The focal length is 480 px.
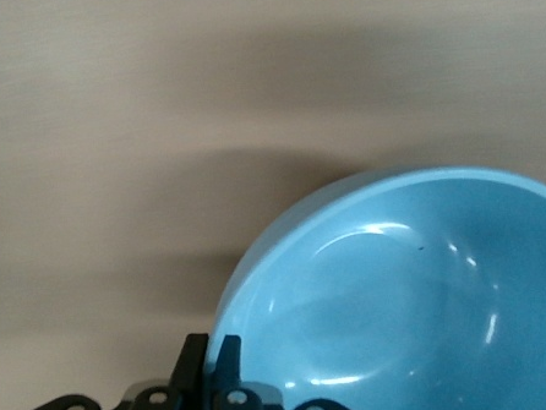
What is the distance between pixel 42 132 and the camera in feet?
0.556

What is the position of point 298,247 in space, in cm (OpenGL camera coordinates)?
(0.9, -1.6, -17.7)

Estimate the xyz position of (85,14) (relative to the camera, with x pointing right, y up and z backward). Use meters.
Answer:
(-0.066, 0.067, -0.161)

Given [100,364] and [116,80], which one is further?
[100,364]

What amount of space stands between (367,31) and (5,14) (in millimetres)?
129

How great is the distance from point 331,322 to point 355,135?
2.89 inches

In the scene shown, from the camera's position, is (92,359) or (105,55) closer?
(105,55)

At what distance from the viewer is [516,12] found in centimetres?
17.9

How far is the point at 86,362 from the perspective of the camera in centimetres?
19.3

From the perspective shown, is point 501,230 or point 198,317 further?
point 198,317

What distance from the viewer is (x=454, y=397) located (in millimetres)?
178

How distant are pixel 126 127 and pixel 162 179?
0.023m

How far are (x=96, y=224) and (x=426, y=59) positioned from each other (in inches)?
5.51

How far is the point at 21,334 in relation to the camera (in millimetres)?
187

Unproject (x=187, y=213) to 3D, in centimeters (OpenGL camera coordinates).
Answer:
(-3.3, -0.3, -18.3)

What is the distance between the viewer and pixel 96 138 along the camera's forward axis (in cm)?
17.2

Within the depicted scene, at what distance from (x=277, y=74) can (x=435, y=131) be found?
6.5 centimetres

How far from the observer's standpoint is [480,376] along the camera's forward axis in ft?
0.579

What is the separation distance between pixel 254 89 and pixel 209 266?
7.1cm

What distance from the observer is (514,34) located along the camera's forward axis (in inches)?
7.11

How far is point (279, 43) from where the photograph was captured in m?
0.172
